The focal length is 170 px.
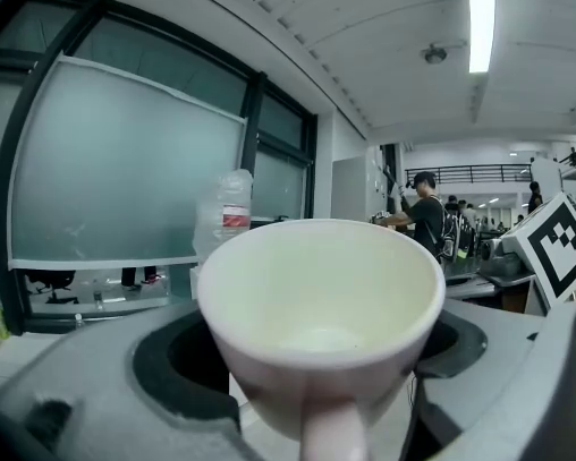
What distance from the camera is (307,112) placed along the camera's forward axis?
1.887 meters

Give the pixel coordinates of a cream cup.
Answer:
(320, 308)

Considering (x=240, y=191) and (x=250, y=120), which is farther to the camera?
(x=250, y=120)

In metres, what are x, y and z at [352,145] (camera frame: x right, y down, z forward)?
(0.897, -1.225, 2.153)

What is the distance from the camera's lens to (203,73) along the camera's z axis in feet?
3.526

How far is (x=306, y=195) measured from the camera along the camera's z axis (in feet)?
6.438

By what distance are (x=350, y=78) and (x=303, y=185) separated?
4.751 feet

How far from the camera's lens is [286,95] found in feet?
5.277

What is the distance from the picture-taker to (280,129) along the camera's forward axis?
175.7 centimetres

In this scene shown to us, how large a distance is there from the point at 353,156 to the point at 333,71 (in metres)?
1.162

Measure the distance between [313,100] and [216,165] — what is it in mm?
1377

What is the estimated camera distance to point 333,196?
5.843 feet

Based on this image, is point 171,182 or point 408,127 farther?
point 408,127

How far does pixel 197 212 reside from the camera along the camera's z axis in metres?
0.769

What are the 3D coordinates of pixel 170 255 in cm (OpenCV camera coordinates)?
(-81.2, 18.2, 110.5)

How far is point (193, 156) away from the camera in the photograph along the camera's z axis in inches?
44.62

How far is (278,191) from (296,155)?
0.451 metres
